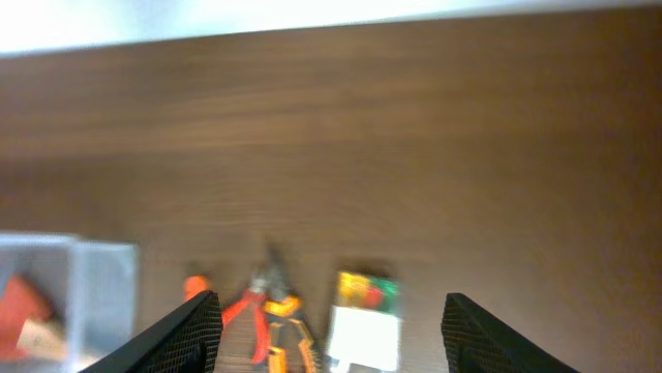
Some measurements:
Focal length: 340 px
Along the camera's viewing axis, how much farther is pixel column 63, row 171 than pixel column 362, row 345? 72mm behind.
How far is pixel column 62, row 297 from me, looking through this camera? 402mm or so.
Given pixel column 450, row 356 and pixel column 467, row 189, return the one closer to the camera. Looks like pixel column 450, row 356.
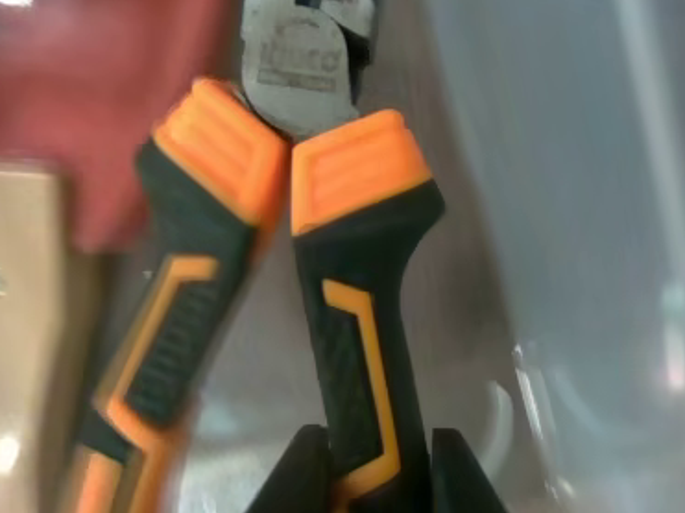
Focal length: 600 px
Along the camera's viewing axis, how much farther is pixel column 506, row 458 than pixel column 636, row 2? 28mm behind.
How far is pixel column 45, row 454 from me, looking through this camera? 143mm or so.
Given pixel column 480, row 508 and pixel column 21, row 242, return the one closer to the camera. Looks like pixel column 480, row 508.
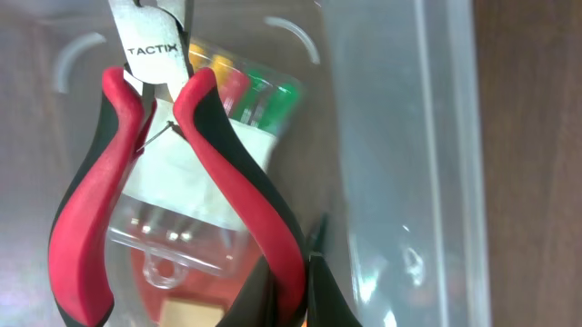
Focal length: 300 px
How far is pixel column 194, row 168 from me, looking through this camera? 139mm or so.
Given pixel column 492, row 284 and pixel column 301, row 202, return the one closer to the camera. Looks like pixel column 301, row 202.
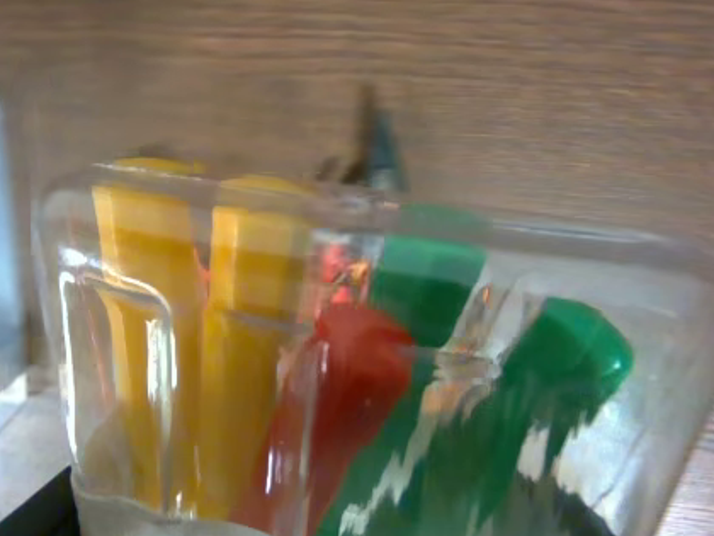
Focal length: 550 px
How far is pixel column 48, row 165 from me, looking through this camera? 241mm or so.
